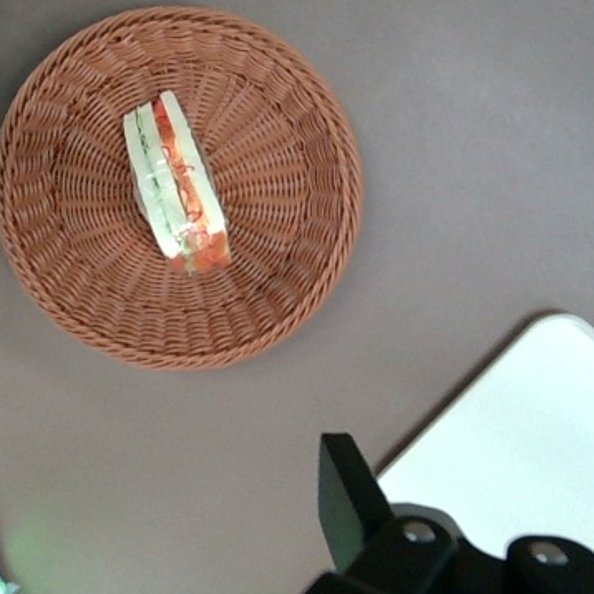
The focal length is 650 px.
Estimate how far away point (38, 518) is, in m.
0.662
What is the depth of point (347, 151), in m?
0.500
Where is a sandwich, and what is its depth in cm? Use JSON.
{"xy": [173, 181], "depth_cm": 47.0}
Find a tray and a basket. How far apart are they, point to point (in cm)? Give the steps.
Tray: pixel (574, 448), depth ~ 60.7 cm
Basket: pixel (63, 249), depth ~ 56.3 cm
Difference across the image ~ 51.0 cm
Depth difference = 60.7 - 56.3 = 4.4 cm
Distance = sqrt(difference across the image**2 + depth difference**2) = sqrt(51.0**2 + 4.4**2) = 51.2 cm
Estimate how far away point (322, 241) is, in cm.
53.4
